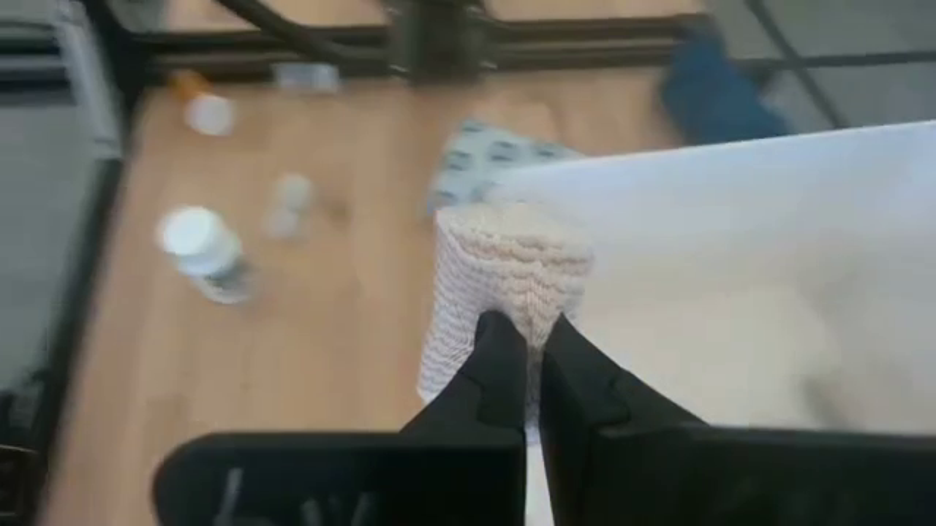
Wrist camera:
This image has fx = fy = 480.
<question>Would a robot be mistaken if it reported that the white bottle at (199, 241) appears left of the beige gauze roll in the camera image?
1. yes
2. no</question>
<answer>2. no</answer>
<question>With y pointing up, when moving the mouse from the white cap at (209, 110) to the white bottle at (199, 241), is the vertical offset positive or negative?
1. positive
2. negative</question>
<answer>2. negative</answer>
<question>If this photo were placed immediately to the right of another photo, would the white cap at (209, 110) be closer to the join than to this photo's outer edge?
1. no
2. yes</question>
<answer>2. yes</answer>
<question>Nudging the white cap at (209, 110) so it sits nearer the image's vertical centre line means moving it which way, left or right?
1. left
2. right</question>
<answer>2. right</answer>
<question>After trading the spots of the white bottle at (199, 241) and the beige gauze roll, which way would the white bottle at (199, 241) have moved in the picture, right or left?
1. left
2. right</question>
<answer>2. right</answer>
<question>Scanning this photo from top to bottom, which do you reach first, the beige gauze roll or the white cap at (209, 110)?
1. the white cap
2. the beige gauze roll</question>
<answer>1. the white cap</answer>
